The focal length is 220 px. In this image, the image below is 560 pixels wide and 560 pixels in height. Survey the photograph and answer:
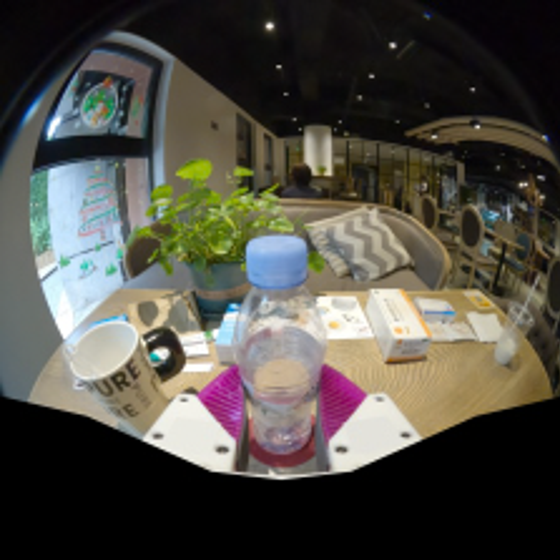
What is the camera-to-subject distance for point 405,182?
5.168 metres

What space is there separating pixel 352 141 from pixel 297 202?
17.483 feet

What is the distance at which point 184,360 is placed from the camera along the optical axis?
0.228 meters

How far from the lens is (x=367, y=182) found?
5396mm

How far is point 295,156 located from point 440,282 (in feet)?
19.133

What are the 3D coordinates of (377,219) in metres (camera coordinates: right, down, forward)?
(0.579, -0.358, 1.176)

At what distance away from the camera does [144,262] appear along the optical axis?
112.8cm

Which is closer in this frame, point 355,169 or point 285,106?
point 285,106

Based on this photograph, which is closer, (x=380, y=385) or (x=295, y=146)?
(x=380, y=385)

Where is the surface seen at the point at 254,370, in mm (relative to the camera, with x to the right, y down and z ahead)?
(-12, 44, 100)

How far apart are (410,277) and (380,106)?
14.917 ft

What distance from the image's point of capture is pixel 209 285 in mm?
379

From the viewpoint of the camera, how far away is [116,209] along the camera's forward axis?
3.604ft

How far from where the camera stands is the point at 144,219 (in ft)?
4.714

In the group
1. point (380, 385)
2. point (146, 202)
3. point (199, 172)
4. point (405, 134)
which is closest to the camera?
point (380, 385)

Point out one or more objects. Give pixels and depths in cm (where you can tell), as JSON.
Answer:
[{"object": "clear water bottle", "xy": [280, 340]}, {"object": "leafy potted plant", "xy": [222, 227], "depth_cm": 33.5}, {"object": "mug", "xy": [114, 372], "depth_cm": 12.6}, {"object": "round wooden table", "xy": [440, 382], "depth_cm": 23.7}]

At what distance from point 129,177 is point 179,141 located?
0.646 m

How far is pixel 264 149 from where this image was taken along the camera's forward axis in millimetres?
4740
